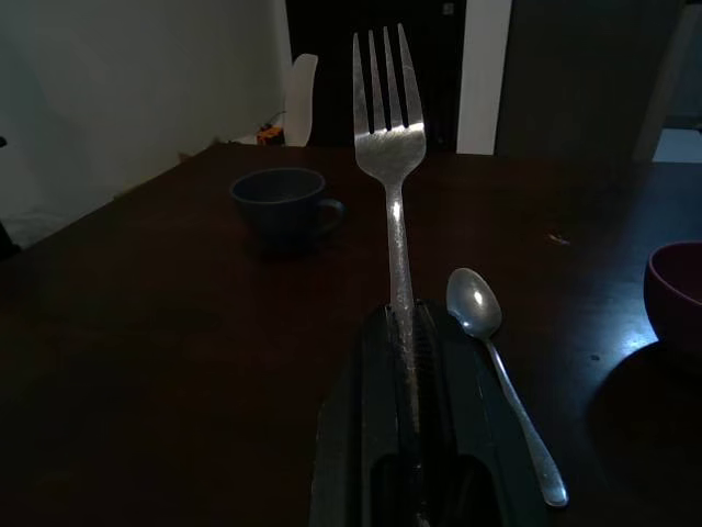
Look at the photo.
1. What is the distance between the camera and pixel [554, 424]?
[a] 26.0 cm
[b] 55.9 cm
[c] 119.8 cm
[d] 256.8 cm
a
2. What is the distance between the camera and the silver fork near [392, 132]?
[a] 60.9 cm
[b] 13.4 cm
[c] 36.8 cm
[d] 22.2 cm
b
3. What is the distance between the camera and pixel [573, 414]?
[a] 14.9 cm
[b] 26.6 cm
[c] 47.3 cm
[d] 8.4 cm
b
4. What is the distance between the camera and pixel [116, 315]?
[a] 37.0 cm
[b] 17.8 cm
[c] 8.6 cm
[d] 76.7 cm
a
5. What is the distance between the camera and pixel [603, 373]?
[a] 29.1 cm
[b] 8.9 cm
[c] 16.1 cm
a
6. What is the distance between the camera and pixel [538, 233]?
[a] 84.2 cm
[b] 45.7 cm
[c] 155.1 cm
b
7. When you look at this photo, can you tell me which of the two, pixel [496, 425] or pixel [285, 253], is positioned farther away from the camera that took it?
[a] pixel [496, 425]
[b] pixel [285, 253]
b
